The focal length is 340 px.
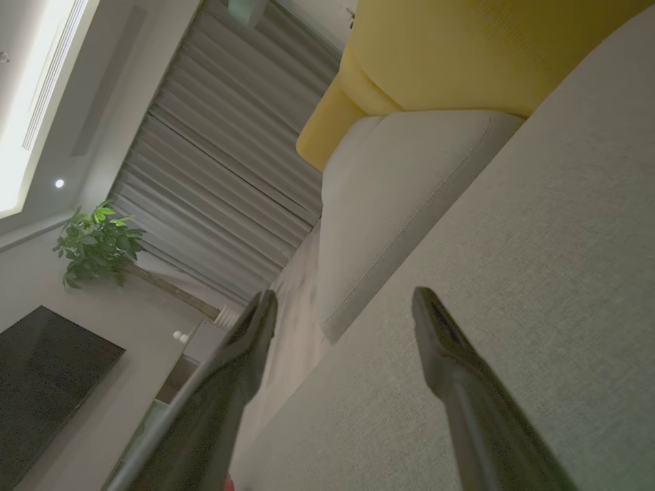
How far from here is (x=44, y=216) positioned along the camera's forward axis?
3425mm

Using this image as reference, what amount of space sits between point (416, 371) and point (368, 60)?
122.5 cm

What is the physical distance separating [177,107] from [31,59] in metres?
1.221

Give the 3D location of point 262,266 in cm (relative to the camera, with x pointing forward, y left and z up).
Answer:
(403.7, 77.4, -26.2)

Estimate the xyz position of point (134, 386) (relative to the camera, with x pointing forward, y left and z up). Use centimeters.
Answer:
(257.0, 150.5, -109.6)

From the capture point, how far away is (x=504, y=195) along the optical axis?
318mm

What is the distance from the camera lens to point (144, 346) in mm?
2916

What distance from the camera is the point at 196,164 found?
3.673 m

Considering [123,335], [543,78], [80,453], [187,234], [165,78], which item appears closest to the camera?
[543,78]

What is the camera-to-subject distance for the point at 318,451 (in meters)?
0.314

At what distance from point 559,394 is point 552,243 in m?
0.108

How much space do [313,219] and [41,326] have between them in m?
2.535

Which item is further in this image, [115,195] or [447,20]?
[115,195]

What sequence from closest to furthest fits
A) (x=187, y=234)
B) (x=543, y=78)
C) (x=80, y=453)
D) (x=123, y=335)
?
(x=543, y=78) < (x=80, y=453) < (x=123, y=335) < (x=187, y=234)

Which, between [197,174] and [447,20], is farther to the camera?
[197,174]

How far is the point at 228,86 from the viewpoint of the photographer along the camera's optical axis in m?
3.432

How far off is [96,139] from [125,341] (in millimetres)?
2080

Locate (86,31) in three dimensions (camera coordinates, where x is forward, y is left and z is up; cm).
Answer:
(266.5, 182.1, 162.0)

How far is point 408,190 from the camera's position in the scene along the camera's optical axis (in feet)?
2.118

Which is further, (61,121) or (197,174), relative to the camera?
(197,174)

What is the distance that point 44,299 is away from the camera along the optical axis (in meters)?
2.731

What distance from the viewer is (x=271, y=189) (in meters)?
3.747

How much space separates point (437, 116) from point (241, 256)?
3.456m
